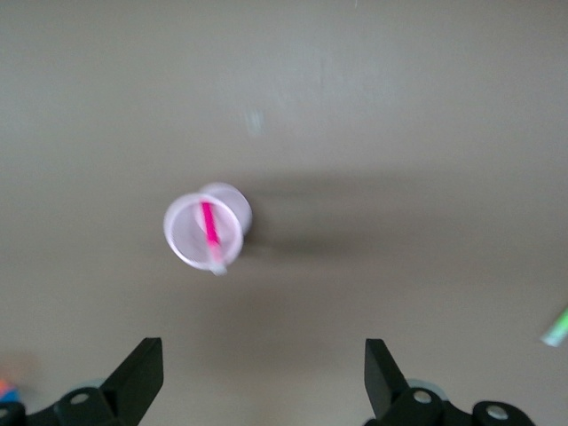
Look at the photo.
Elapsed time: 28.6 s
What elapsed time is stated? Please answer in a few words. 28.6 s
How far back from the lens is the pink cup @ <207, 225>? Its depth is about 451 mm.
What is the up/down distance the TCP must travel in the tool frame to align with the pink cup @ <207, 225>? 25 mm up.
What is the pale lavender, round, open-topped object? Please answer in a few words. A cup
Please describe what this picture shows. A pale lavender cup holding a slender bright pink item stands on a plain greyish surface, with two black gripper fingers at the bottom and partly visible colourful objects near the left and right edges.
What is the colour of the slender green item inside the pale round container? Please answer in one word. Pink
